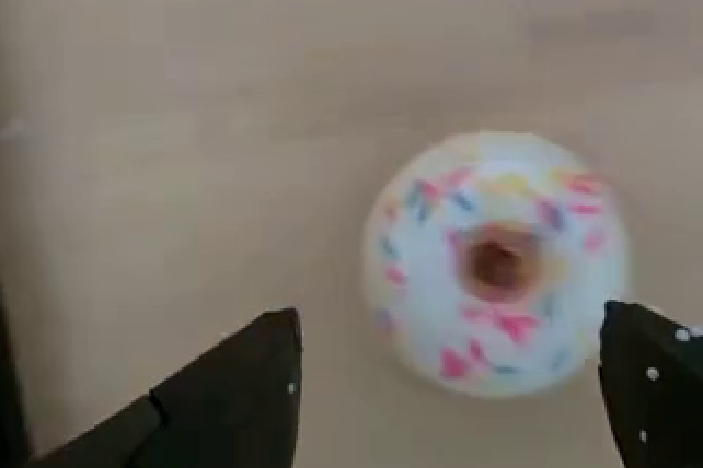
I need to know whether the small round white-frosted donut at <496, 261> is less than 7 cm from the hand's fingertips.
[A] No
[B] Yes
B
